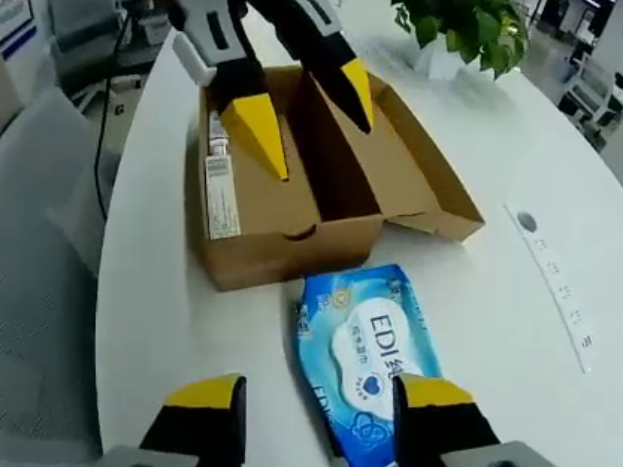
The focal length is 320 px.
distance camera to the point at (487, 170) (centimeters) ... 47.1
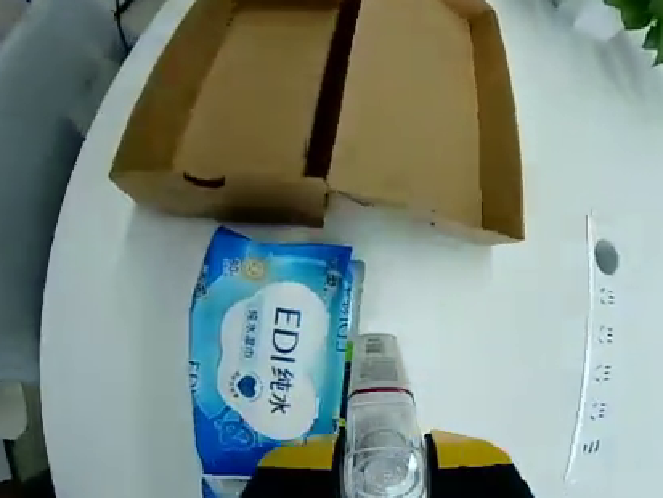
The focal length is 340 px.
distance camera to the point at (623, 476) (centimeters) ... 21.8
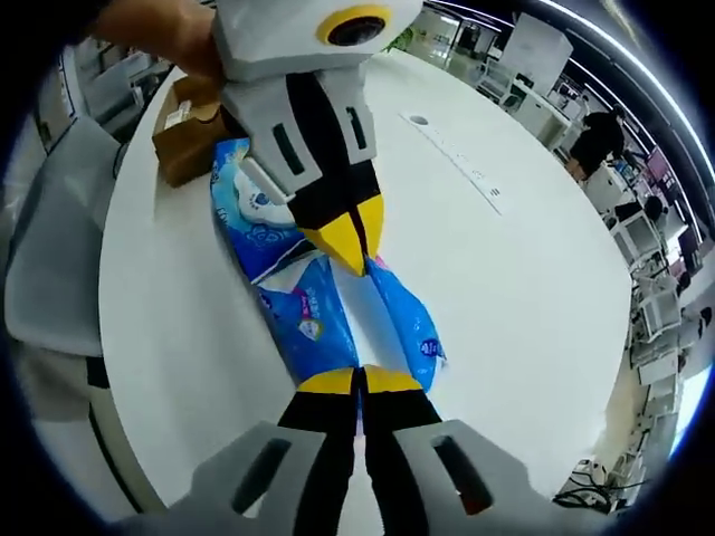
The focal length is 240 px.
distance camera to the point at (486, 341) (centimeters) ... 21.2
